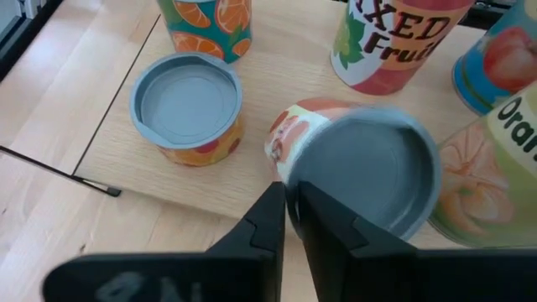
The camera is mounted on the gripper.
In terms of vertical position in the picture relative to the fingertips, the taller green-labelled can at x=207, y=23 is further up.
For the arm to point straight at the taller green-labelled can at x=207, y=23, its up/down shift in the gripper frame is 0.071 meters up.
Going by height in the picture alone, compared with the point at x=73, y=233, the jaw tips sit higher.
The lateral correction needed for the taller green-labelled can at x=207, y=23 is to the left.
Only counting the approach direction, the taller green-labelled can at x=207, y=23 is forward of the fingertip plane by 0.087 meters.
